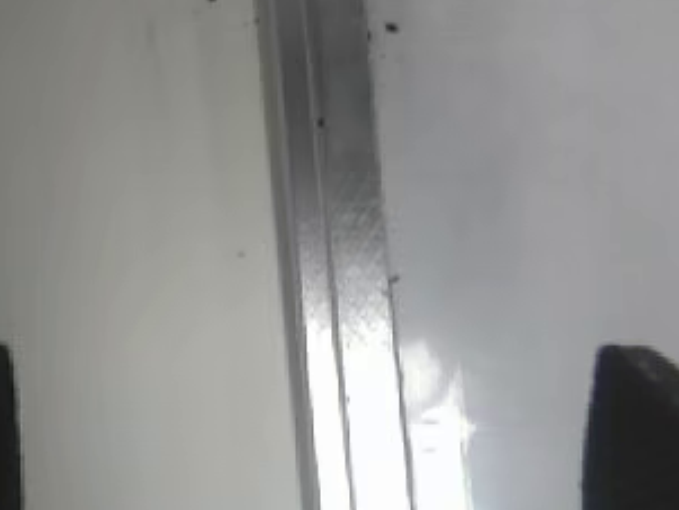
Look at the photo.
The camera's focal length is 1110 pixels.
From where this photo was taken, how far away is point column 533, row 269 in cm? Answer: It's roughly 21.2 cm from the lens.
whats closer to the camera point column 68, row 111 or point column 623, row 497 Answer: Point column 623, row 497 is closest.
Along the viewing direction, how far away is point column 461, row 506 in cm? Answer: The camera is 21.7 cm from point column 461, row 506.
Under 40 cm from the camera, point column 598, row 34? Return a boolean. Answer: True
